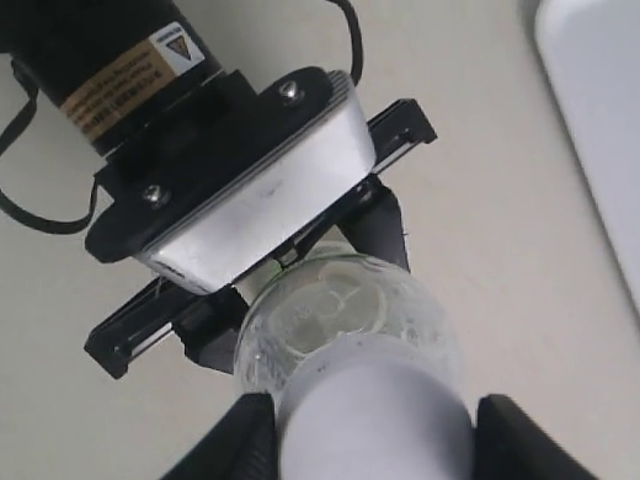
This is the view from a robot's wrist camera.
With respect to the gripper, is the label at (168,54) located on the left or on the right? Answer: Left
To have my jaws aim straight at the label at (168,54), which way in my camera view: up or down? Answer: Up
What distance separates the label at (168,54) from the camera? Answer: 8.0 inches
